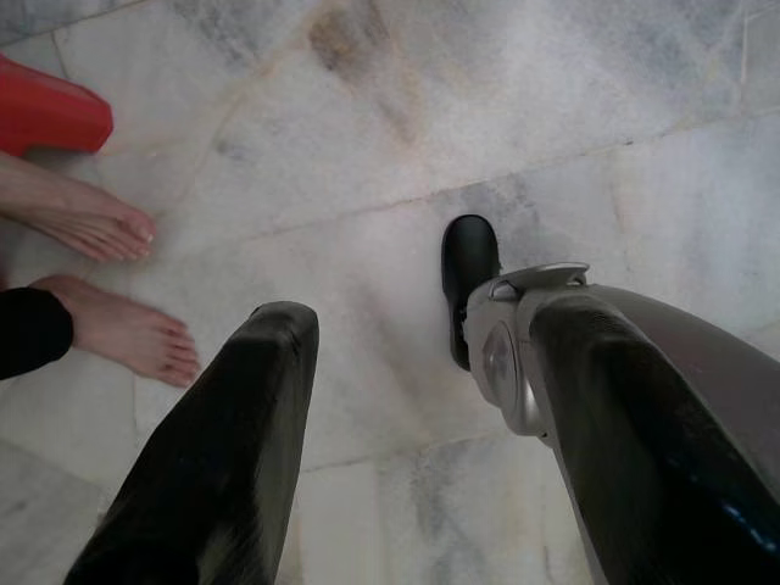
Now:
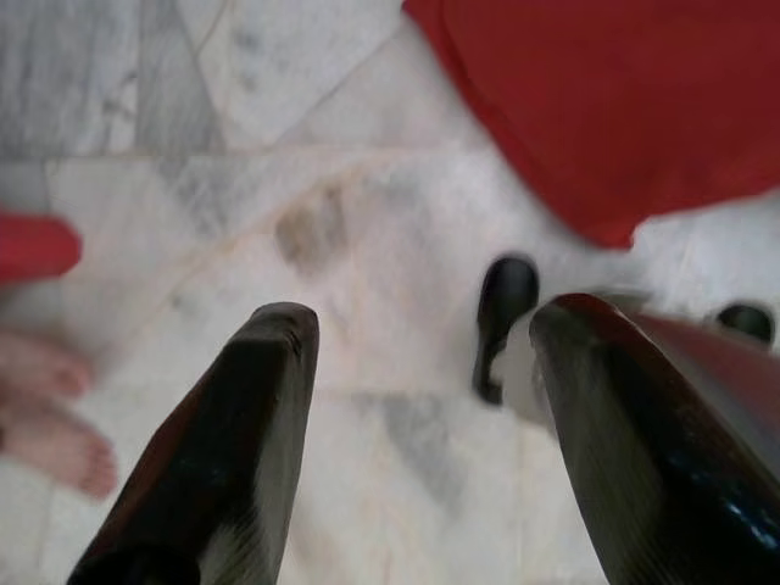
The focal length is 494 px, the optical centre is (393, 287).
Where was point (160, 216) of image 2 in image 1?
[186, 58]
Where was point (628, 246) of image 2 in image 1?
out of view
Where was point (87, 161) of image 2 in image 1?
[97, 20]
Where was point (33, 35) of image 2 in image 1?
out of view
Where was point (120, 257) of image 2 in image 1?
[153, 115]
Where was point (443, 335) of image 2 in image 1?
[509, 108]
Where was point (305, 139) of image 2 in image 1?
out of view
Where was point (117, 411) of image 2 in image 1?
[183, 284]
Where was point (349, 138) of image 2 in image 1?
out of view
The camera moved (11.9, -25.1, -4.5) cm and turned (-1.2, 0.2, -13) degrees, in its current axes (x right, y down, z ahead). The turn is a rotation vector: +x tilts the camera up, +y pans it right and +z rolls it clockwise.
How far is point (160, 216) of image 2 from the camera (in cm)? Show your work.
In image 1: (186, 58)
Lens distortion: small
With the camera's turn undone = (186, 58) rotated by (1.2, -0.2, 13) degrees = (240, 3)
Shift in y = 3 - 216 = -213 px
Pixels from centre = 3 - 287 = -284 px
Depth = (focal length * move down - pixels from centre * move ahead) / shift = (494 * (-25.1) - (-284) * (-4.5)) / (-213) = (-12399.4 - 1278) / (-213) = -13677.4 / (-213) = 64.2 cm
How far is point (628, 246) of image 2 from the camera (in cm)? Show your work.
In image 1: out of view, so can't triangulate
Depth by eye: about 57.8 cm
